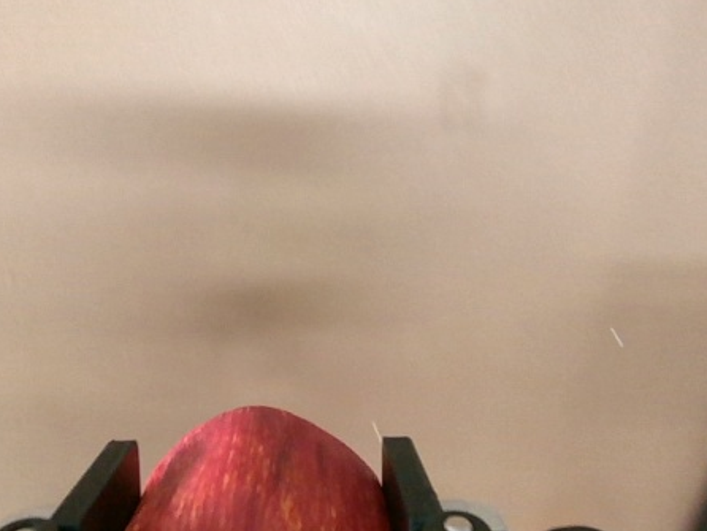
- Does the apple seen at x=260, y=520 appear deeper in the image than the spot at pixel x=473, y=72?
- nope
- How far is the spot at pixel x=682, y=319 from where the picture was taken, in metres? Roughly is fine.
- Approximately 0.36 metres.
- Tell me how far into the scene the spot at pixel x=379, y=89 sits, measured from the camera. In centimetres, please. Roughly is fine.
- About 30 centimetres.
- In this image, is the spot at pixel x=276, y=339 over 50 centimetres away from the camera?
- nope
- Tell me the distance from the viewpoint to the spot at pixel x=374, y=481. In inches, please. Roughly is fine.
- 6 inches, roughly.
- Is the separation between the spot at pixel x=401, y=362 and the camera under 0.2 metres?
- nope
